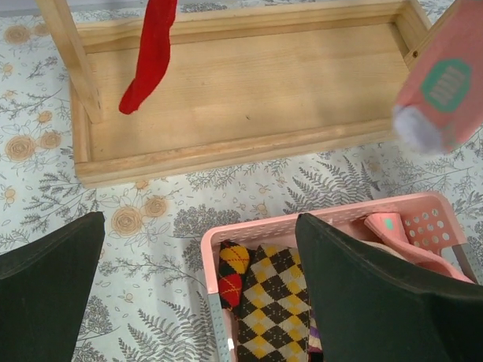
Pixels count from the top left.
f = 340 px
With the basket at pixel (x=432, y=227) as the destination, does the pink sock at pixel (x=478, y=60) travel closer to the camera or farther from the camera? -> farther
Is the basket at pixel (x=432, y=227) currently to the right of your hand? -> yes
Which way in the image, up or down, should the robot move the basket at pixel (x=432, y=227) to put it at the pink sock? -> up
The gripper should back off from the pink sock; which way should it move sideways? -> left
